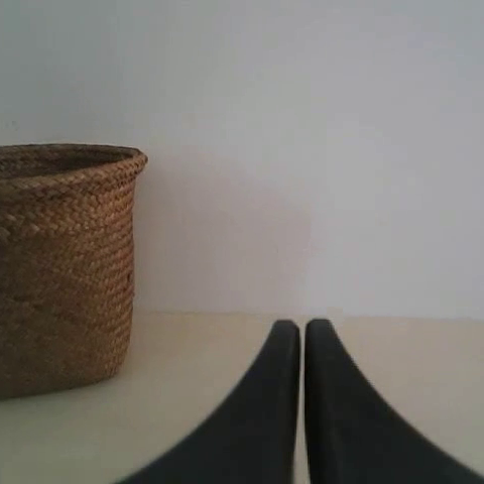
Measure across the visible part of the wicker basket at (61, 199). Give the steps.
True span ≈ 29.2 cm
Opposite edges: (67, 145), (67, 387)
Span in pixels = 387 - 145 = 242 px
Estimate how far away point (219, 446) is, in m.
0.067
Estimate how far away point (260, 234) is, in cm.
67.1
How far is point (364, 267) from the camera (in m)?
0.688
